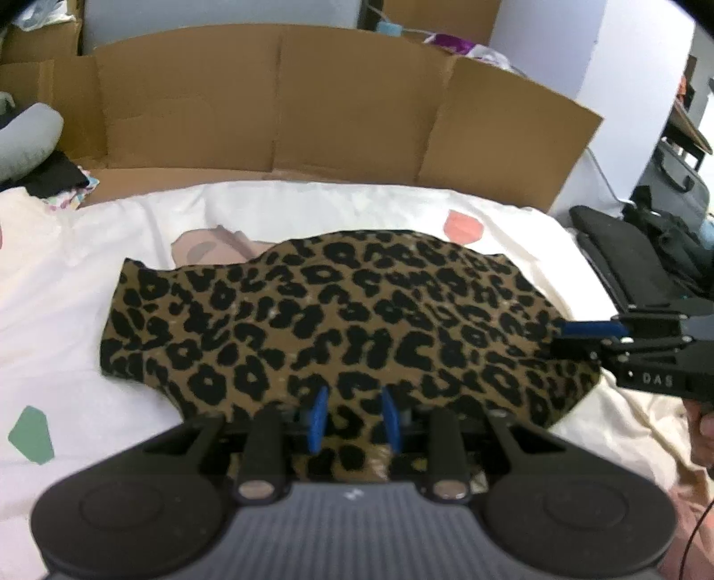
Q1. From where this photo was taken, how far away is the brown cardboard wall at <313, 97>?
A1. 34.3 cm

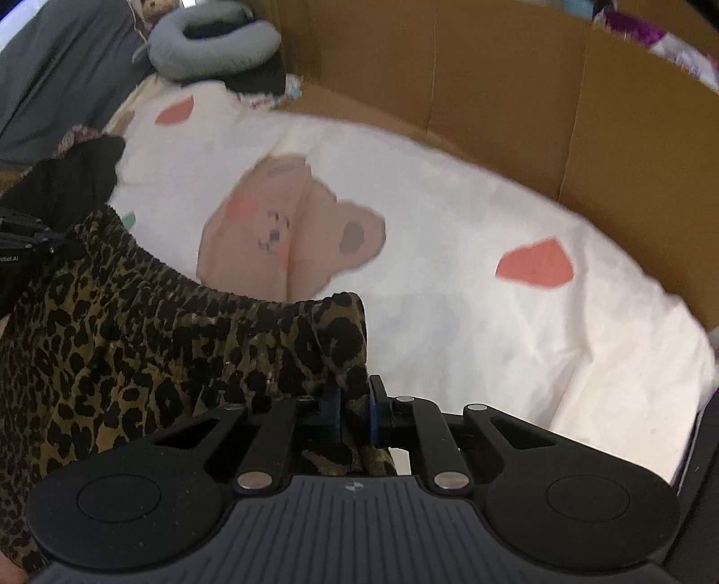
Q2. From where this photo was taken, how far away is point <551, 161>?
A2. 28.4 cm

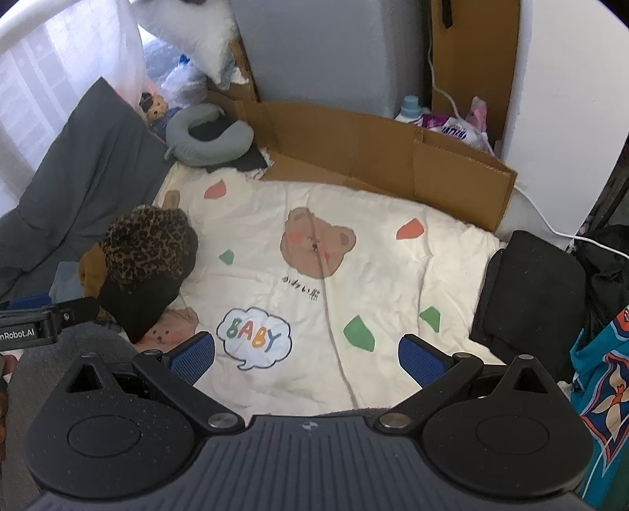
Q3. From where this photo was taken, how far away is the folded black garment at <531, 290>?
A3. 49.1 cm

